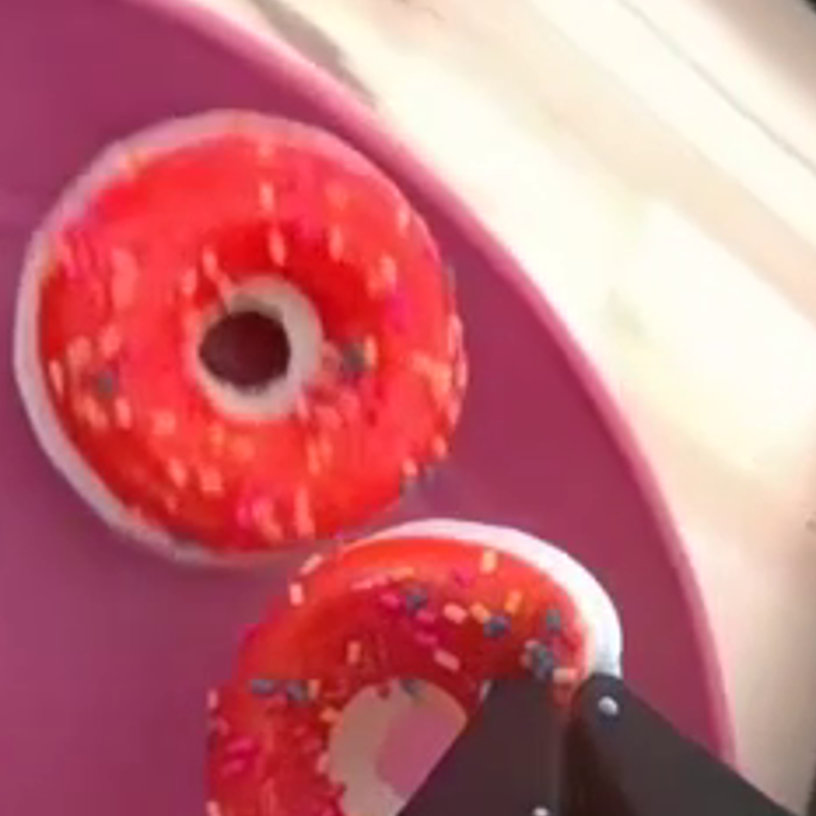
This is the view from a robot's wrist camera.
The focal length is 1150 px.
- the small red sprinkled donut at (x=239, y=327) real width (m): 0.048
